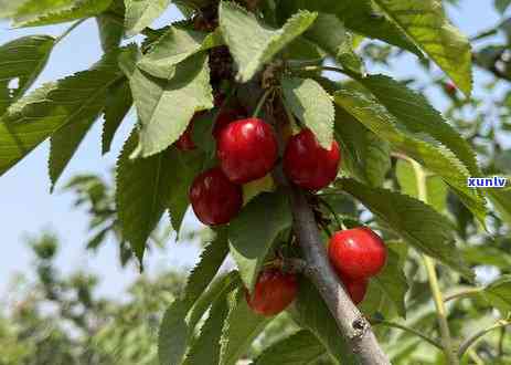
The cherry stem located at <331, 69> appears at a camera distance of 37.9 centimetres.
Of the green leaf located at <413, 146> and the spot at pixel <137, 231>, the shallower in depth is the green leaf located at <413, 146>.
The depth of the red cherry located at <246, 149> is 33.1 centimetres.
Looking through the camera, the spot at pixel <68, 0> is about 35.9 centimetres away.
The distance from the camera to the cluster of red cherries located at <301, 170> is 34.6 centimetres.
